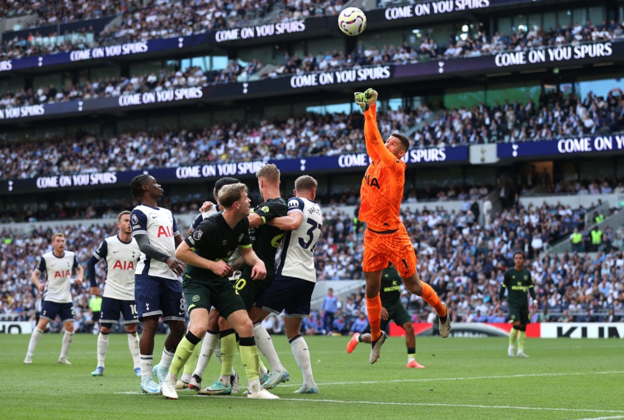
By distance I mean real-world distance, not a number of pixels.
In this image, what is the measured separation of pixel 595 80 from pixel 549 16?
3.97 meters

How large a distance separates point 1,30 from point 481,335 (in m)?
45.8

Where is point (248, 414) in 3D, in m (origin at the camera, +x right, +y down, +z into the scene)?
(-0.60, 1.93, 8.43)

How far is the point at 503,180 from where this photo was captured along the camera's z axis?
43500 mm

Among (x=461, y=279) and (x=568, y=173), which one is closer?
(x=461, y=279)

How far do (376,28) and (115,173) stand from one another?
17343 millimetres

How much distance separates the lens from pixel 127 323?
15.0 meters

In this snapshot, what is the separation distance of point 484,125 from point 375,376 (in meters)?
30.2

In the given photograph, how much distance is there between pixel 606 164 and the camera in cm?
4178

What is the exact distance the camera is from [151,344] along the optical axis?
424 inches

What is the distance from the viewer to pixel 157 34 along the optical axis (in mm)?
54625

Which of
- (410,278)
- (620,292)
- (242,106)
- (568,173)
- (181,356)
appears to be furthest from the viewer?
(242,106)

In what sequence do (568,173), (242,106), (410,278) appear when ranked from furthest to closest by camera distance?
(242,106) → (568,173) → (410,278)

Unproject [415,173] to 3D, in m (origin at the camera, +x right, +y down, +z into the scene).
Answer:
(5.49, -1.93, 47.06)

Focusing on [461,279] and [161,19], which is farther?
[161,19]

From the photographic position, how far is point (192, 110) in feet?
182

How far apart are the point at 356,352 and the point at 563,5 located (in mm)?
26360

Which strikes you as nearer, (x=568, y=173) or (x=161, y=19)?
(x=568, y=173)

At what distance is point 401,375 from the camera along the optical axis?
14508mm

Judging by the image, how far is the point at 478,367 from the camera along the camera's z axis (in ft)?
53.4

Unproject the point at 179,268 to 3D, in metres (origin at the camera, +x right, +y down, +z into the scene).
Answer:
(-1.45, 0.64, 9.78)

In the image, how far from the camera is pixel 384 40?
49.0m

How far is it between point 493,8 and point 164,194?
22.5 metres
